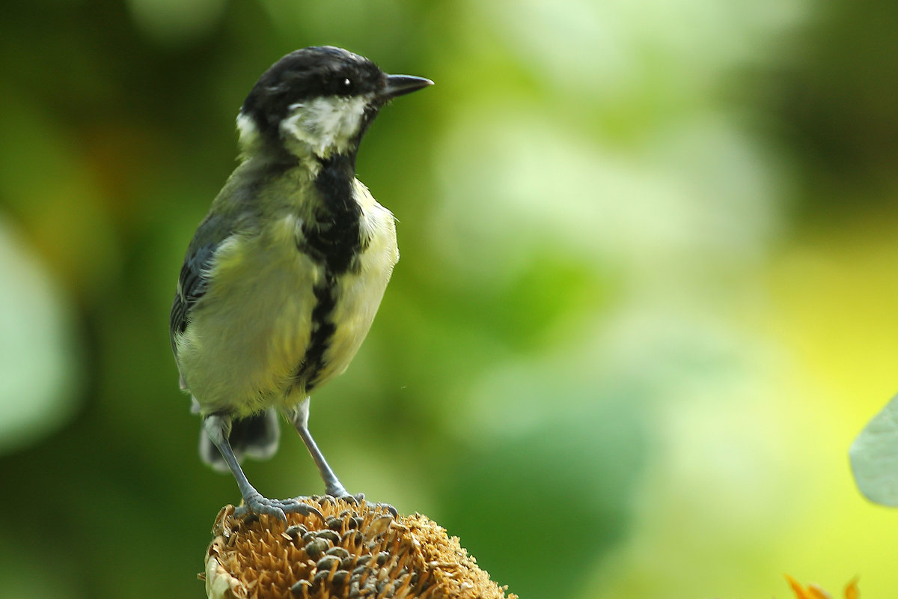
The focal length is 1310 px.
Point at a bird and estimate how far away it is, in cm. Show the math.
Pixel: (283, 265)
Opposite edges: (237, 513), (331, 46)
Span in pixels = √((331 − 237)² + (513 − 46)²) = 476 px
Physical span ≈ 8.8 cm
Distance from the camera = focal length × physical span ÷ span in pixels = 1310 × 8.8 ÷ 476 = 24.2 cm
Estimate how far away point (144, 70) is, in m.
0.34
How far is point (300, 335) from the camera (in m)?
0.24
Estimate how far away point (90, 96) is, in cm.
34.3
